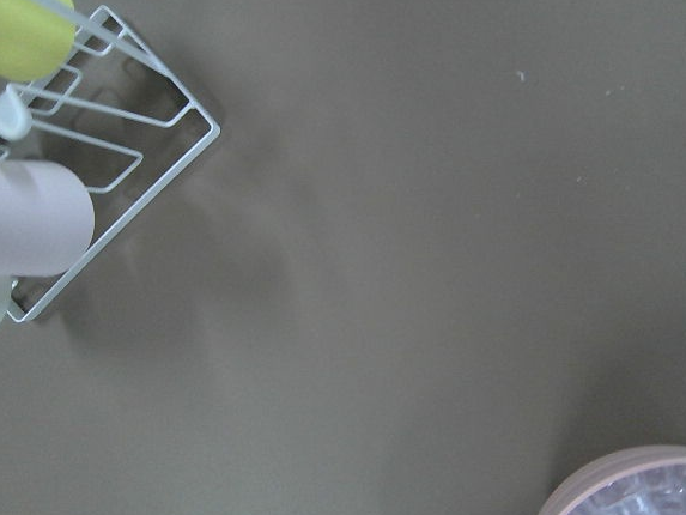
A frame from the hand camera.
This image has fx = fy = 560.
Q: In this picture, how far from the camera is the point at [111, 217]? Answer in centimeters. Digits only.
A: 45.0
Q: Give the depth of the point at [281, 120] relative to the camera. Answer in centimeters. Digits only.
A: 42.6
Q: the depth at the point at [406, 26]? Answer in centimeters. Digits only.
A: 40.8
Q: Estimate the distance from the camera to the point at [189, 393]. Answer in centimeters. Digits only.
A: 44.7
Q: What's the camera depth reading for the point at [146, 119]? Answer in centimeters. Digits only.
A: 43.5
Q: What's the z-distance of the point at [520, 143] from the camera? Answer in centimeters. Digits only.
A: 39.8
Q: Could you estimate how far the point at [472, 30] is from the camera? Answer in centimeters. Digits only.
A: 40.0
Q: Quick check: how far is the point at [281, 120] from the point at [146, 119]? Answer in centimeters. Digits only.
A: 10.6
